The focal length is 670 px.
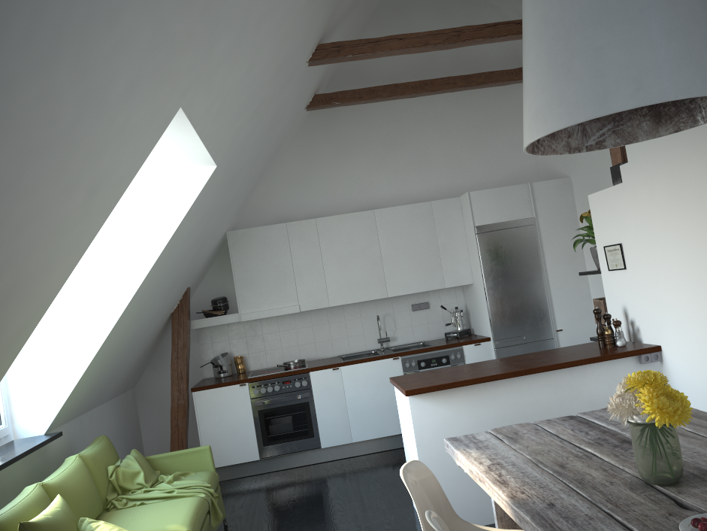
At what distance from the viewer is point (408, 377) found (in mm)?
4626

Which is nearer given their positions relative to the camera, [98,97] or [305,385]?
[98,97]

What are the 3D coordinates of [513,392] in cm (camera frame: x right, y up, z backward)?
(101, -80, -420)

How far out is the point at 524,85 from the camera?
7.32 ft

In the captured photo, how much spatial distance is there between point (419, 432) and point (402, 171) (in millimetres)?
3787

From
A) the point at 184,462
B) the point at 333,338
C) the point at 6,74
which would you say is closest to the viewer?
the point at 6,74

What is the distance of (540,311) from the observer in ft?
21.5

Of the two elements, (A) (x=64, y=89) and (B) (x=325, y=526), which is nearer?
(A) (x=64, y=89)

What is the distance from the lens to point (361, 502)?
4981mm

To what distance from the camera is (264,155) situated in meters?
6.21

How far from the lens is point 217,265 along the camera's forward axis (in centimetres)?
708

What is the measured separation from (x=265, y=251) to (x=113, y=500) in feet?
9.73

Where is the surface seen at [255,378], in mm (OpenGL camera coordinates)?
(-926, -1072, -6320)

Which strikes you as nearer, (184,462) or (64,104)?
(64,104)

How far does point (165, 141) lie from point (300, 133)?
3.51m

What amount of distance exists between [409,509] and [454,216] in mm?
3183

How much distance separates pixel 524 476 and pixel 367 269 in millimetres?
4366

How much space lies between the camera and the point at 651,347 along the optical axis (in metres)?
4.24

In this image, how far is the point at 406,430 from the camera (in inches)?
175

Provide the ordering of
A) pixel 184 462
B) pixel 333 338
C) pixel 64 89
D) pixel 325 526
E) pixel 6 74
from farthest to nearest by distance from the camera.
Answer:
pixel 333 338, pixel 184 462, pixel 325 526, pixel 64 89, pixel 6 74

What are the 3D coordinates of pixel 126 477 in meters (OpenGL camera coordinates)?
(-1.53, -1.42, -4.49)

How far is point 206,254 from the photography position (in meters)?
6.39

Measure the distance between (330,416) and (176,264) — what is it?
7.03 feet
